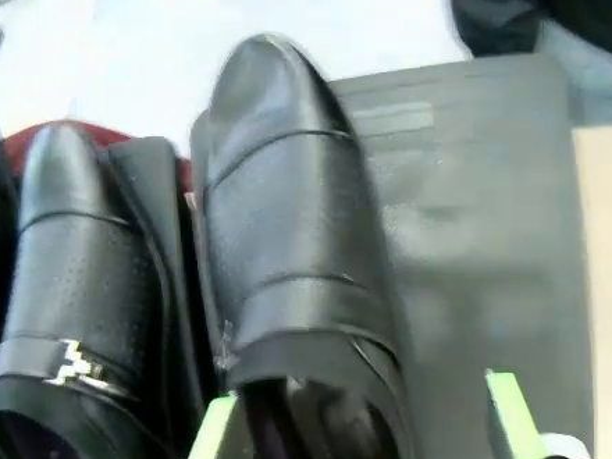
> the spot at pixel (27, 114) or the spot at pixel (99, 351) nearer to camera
The spot at pixel (99, 351).
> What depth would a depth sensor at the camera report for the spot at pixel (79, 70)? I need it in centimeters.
179.5 centimetres.
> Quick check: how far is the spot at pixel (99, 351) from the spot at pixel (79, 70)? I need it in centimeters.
188.4 centimetres.
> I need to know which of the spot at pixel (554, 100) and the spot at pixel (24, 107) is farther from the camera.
The spot at pixel (24, 107).
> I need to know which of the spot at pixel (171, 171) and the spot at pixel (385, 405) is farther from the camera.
The spot at pixel (171, 171).
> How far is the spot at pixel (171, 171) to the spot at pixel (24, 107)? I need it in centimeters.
198.7 centimetres.
